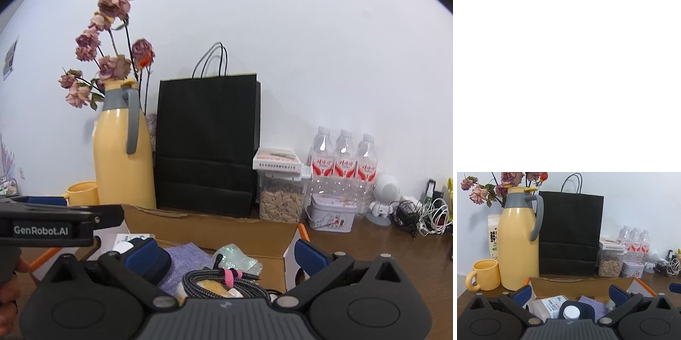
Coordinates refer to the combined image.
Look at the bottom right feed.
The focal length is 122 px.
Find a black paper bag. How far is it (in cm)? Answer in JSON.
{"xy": [569, 231], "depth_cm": 45.5}
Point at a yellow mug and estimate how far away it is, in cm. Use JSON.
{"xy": [485, 275], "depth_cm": 30.0}
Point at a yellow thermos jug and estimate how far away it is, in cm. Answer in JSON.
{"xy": [517, 244], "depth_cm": 30.9}
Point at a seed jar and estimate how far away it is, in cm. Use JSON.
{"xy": [610, 264], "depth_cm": 48.1}
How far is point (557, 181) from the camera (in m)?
0.484
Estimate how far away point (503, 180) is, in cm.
28.7
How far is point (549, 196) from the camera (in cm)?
41.9
